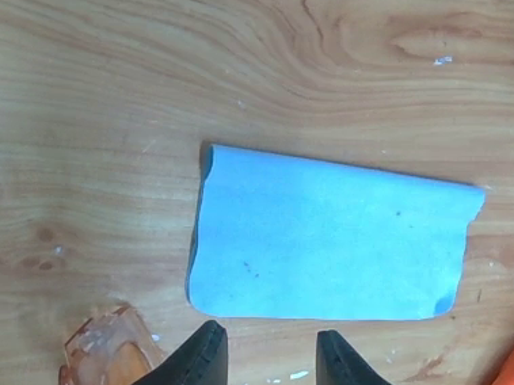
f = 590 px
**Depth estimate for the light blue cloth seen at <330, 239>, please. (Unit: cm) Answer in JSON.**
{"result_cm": 25.2}

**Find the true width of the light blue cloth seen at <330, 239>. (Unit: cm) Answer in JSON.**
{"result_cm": 6.8}

